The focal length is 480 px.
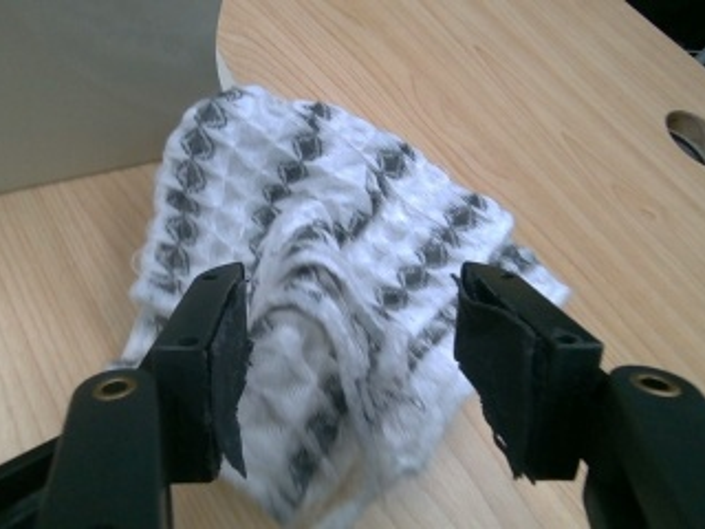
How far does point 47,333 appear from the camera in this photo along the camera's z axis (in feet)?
0.469

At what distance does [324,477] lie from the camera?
0.409 ft

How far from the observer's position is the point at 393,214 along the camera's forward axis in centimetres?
17.0

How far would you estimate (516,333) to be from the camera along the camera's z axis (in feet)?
0.261

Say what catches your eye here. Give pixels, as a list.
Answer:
- cloth (331,254)

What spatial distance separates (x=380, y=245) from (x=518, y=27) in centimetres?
23.9

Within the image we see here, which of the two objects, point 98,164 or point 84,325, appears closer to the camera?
point 84,325

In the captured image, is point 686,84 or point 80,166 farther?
point 686,84

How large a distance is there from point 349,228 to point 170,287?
0.198 ft

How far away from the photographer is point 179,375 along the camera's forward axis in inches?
2.65

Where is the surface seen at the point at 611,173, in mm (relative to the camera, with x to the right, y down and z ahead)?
(142, -51, 276)

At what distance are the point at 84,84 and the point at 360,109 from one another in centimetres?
13.0

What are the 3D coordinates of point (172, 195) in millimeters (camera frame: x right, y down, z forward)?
(-57, -22, 148)

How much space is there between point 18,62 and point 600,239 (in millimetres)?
252

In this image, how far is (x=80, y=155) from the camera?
0.165 m

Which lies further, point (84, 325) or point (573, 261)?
point (573, 261)

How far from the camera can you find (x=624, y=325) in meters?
0.223

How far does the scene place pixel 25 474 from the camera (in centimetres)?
5.9
